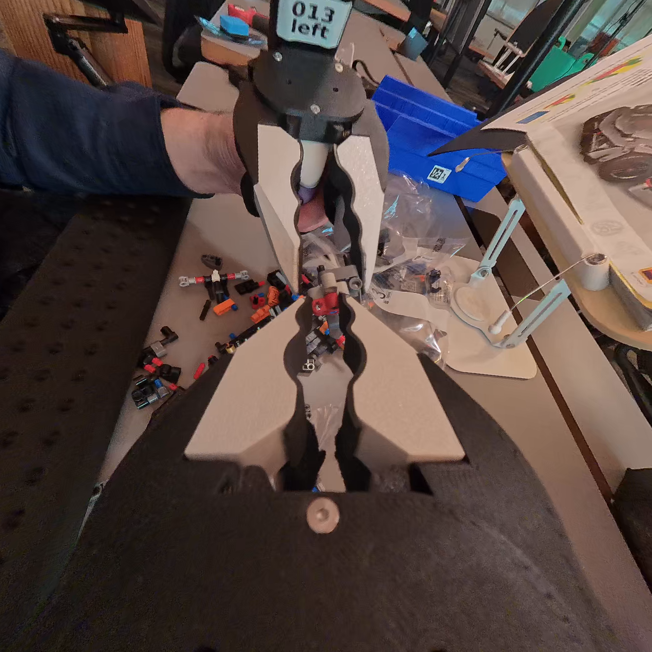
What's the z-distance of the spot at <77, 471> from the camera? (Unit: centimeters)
Estimated at 17.7 centimeters.
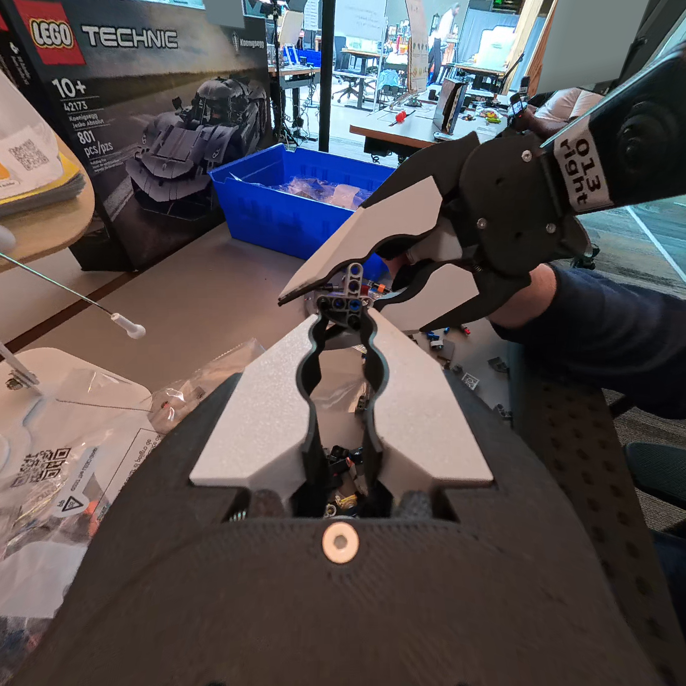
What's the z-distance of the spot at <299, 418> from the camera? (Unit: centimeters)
Estimated at 7.7 centimeters.
